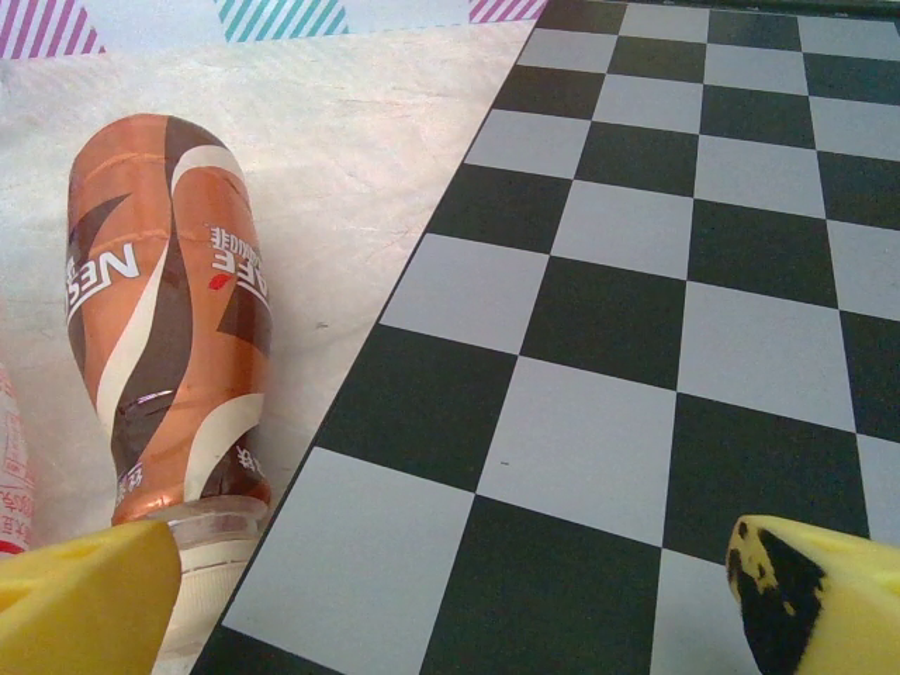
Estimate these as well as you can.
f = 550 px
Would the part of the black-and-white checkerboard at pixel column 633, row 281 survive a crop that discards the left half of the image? yes
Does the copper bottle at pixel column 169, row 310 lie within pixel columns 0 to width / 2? yes
